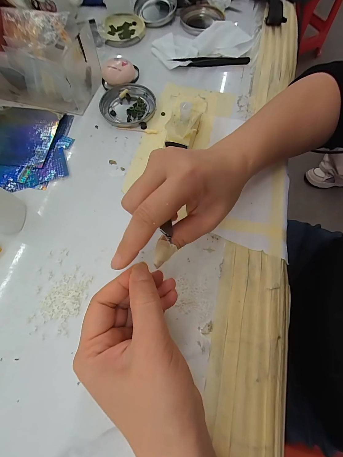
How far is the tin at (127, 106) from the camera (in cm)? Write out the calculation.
Edges: (98, 106), (156, 105)
True span ≈ 8.3 cm
Apparent span = √((156 − 98)² + (106 − 105)²) = 58 px
Focal length ≈ 210 px
Distance from the camera = focal length × true span ÷ apparent span = 210 × 8.3 ÷ 58 = 30.1 cm
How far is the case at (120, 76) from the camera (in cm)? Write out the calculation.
Edges: (101, 73), (139, 73)
True span ≈ 5.7 cm
Apparent span = 139 − 101 = 38 px
Distance from the camera = focal length × true span ÷ apparent span = 210 × 5.7 ÷ 38 = 31.5 cm
